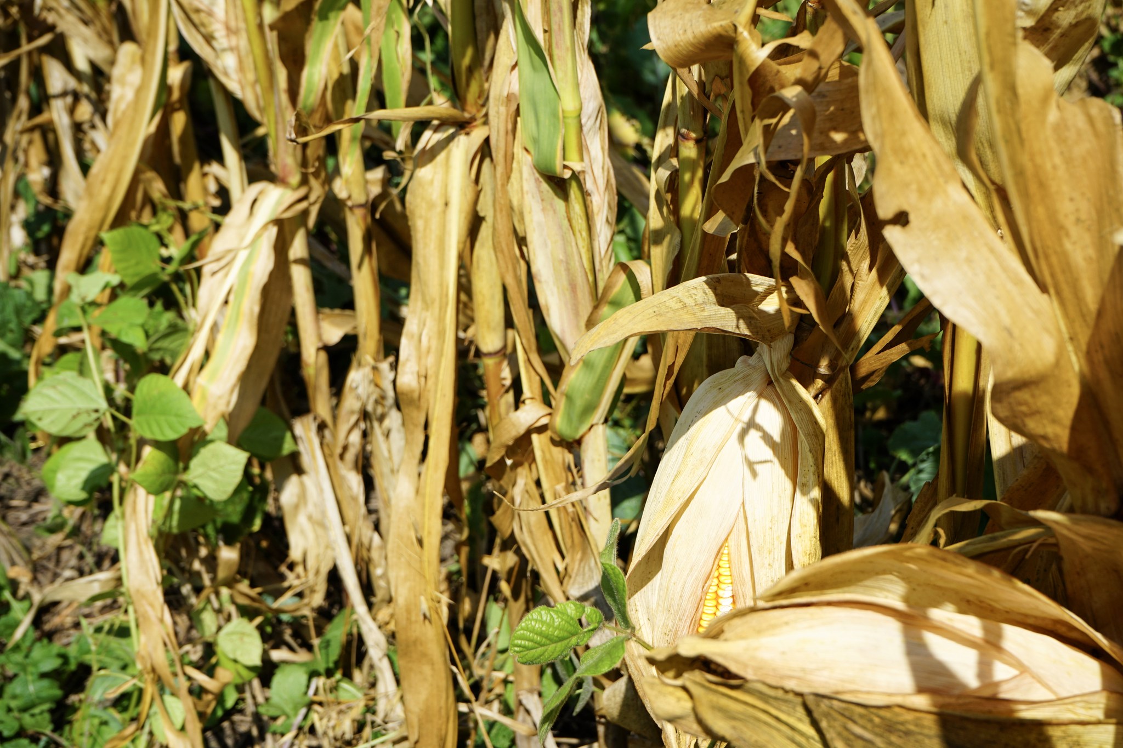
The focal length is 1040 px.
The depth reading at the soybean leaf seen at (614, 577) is 24 in.
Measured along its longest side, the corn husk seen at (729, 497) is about 9 in.
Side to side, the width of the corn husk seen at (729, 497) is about 4 in.
